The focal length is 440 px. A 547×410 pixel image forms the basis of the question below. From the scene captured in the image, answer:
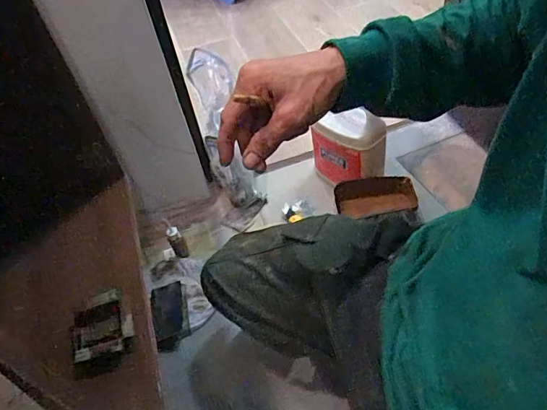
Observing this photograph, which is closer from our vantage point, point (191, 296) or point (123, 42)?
point (123, 42)

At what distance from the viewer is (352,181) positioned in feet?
3.329

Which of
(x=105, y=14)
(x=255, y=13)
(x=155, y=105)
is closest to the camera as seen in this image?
(x=105, y=14)

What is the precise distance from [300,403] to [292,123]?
0.582 m

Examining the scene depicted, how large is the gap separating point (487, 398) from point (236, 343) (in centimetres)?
58.0

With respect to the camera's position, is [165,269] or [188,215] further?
[188,215]

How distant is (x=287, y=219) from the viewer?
1.047m

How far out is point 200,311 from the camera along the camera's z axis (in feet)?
3.026

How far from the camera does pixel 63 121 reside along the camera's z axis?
81.9 cm

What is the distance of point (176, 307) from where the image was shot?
0.926 meters

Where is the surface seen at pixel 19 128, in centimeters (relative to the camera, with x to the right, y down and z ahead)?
(-42.5, -12.9, 77.4)

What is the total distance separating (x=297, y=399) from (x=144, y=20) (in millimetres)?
734

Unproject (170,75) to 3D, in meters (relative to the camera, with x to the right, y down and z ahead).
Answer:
(-0.212, -0.269, 0.937)

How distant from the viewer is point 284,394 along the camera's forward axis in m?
0.796

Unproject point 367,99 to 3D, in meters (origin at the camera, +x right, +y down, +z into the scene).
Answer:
(0.093, -0.104, 0.436)

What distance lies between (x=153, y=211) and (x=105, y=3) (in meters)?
0.473

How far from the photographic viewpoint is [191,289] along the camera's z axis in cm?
95.6

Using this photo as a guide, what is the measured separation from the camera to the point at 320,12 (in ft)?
6.063

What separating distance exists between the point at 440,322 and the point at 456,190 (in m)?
0.711

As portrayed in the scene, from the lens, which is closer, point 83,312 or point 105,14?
point 83,312

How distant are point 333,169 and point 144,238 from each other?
46.8 centimetres

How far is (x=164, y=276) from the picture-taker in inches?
38.42

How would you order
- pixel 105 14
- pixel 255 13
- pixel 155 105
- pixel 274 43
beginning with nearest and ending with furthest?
pixel 105 14 → pixel 155 105 → pixel 274 43 → pixel 255 13
